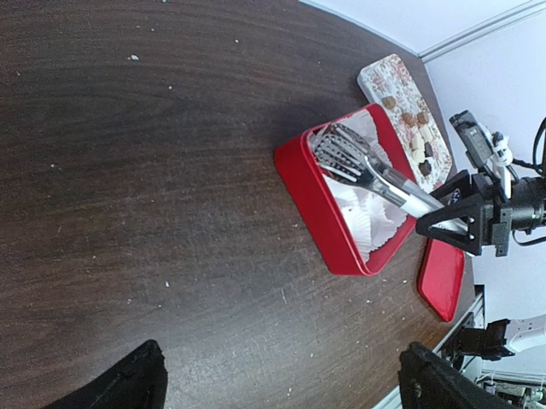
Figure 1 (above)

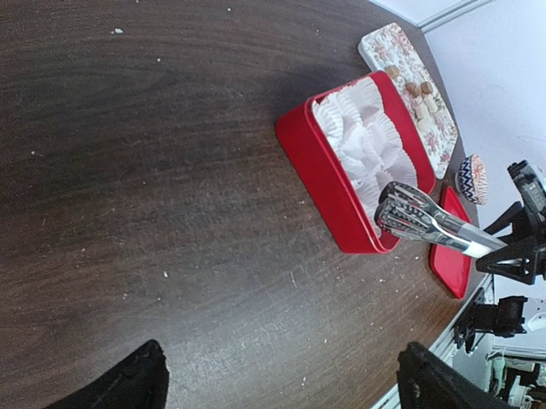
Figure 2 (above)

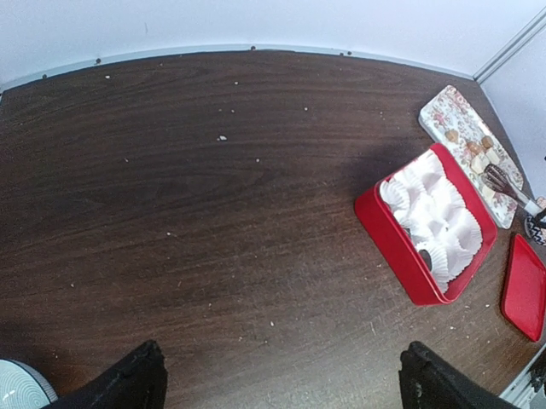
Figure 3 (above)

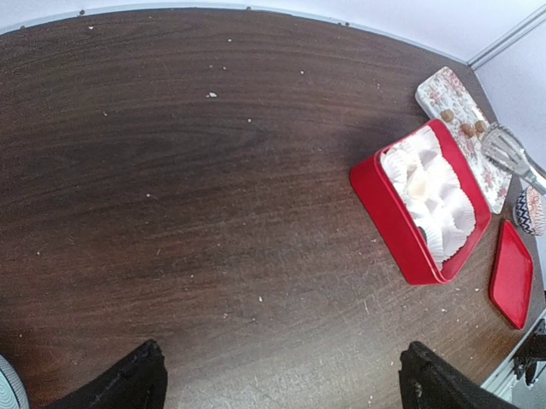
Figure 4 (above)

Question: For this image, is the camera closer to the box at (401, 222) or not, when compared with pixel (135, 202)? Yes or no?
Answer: No.

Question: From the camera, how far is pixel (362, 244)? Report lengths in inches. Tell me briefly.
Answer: About 13.3 inches.

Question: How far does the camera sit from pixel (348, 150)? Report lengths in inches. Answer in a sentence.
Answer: I'd say 14.3 inches.

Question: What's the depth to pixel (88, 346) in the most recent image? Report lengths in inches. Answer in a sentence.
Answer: It's about 8.2 inches away.

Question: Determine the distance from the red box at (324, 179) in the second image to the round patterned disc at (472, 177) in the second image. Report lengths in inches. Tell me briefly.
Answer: 16.1 inches or so.

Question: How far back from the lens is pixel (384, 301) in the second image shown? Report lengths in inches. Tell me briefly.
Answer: Somewhere near 14.7 inches.

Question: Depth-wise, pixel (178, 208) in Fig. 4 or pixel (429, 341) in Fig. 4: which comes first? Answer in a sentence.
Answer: I'd say pixel (178, 208) in Fig. 4.

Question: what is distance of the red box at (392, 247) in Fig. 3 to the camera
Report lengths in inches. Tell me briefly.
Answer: About 13.4 inches from the camera.

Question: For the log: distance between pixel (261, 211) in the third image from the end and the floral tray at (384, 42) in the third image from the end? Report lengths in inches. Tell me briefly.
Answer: About 17.1 inches.

